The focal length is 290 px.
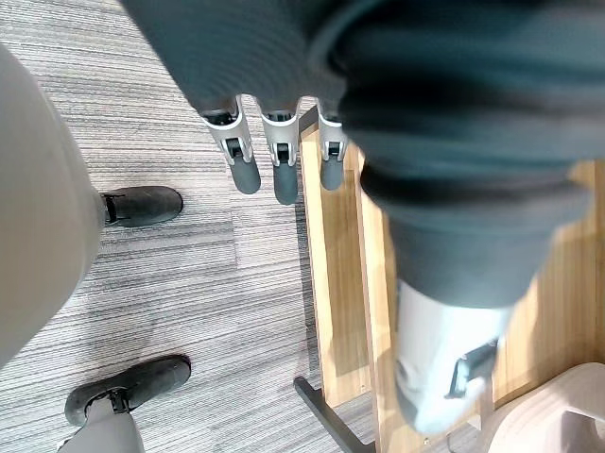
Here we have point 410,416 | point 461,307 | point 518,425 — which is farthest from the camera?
point 518,425

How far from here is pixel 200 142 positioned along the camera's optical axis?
51.7 centimetres

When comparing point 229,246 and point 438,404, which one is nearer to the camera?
point 438,404

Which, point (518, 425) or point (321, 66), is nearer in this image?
point (321, 66)

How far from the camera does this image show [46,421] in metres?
0.438

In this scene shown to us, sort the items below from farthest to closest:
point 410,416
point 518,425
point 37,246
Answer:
point 518,425 → point 37,246 → point 410,416

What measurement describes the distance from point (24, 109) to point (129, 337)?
0.448 m

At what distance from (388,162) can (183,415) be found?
639mm

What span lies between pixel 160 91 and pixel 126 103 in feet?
0.190

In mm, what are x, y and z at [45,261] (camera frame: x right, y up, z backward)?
(-145, -16, -153)

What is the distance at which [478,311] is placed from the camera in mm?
66

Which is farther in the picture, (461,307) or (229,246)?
(229,246)

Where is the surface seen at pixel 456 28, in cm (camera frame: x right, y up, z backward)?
(2.1, 3.0, -4.2)

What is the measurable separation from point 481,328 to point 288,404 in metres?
0.655

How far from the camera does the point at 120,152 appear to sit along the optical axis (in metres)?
0.465

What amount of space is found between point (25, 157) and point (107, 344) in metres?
0.446

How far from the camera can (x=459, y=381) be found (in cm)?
7.8

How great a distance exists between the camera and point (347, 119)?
2.66 inches

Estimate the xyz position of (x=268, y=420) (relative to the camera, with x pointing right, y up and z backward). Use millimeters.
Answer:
(-93, -397, -597)

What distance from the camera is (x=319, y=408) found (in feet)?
1.794

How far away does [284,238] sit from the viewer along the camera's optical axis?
1.955 ft

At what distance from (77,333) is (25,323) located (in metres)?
0.397

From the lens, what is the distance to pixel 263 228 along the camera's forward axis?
1.887ft
